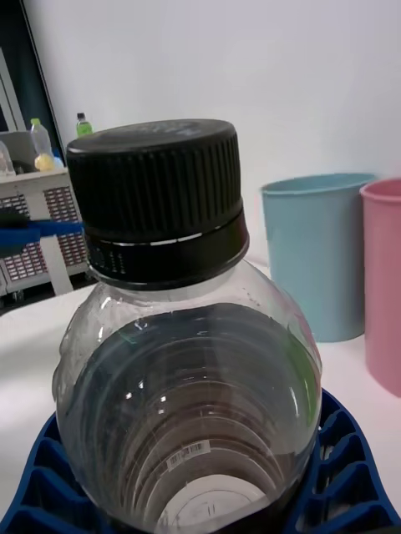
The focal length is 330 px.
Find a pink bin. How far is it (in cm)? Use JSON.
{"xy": [382, 204], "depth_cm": 30.7}
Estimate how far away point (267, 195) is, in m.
0.45
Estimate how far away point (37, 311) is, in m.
0.75
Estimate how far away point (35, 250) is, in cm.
312.2
